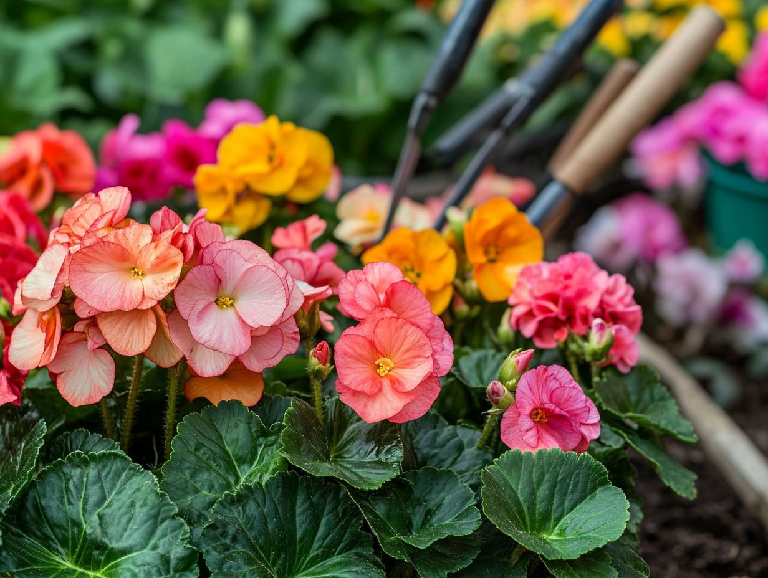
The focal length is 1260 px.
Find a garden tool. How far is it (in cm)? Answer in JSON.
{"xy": [631, 112], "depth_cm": 78.7}
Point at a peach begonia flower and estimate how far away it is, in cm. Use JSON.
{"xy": [125, 270], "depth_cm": 54.3}
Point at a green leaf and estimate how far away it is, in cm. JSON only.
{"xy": [288, 532], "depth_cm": 54.9}
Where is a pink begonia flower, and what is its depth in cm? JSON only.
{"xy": [235, 294], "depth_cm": 54.9}
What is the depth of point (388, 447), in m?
0.567
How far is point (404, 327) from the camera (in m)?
0.550
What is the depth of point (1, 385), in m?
0.572
